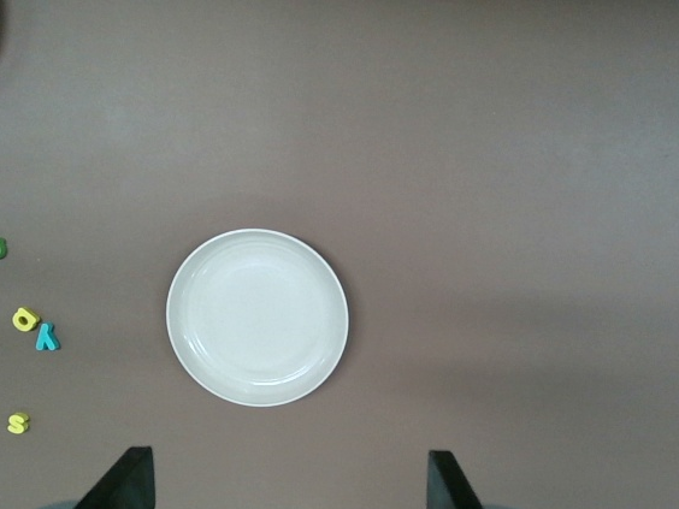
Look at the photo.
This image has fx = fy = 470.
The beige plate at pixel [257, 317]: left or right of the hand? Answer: Left
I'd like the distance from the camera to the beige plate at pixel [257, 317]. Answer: 20.6 in
